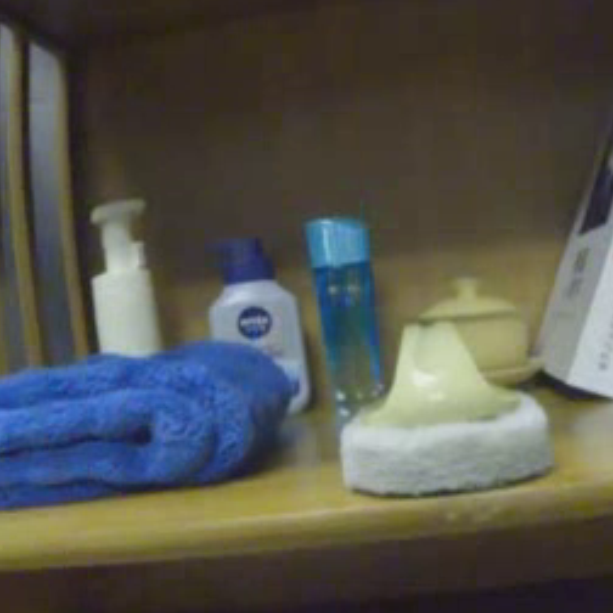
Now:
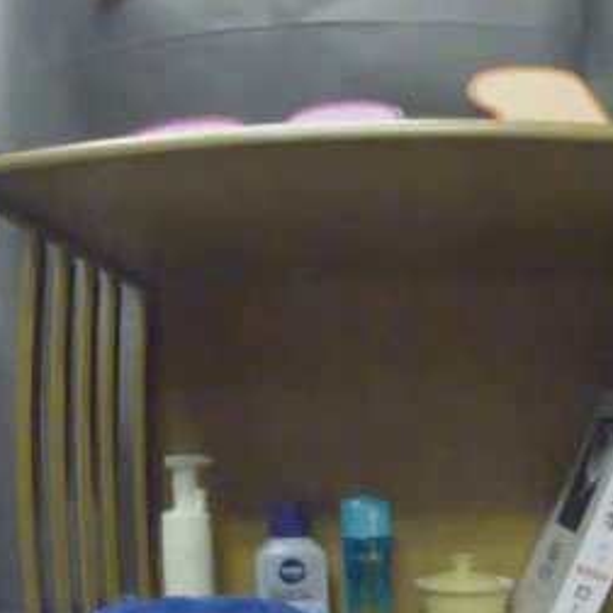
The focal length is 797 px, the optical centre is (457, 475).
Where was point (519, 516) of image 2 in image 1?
[532, 241]
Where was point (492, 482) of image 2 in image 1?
[495, 208]
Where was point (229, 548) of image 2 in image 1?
[179, 313]
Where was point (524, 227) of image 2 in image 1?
out of view
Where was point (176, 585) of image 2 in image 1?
[108, 350]
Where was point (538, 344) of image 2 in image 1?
[529, 58]
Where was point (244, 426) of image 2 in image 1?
[188, 182]
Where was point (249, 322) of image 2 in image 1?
[185, 71]
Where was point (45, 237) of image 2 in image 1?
out of view
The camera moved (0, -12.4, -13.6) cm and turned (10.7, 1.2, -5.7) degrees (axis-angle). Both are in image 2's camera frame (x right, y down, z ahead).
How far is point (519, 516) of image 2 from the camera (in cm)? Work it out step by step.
In image 1: (532, 241)
Lens distortion: too large to triangulate
Estimated depth ≈ 76.3 cm
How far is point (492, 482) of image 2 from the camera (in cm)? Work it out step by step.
In image 1: (495, 208)
Lens distortion: too large to triangulate
Estimated depth ≈ 76.1 cm
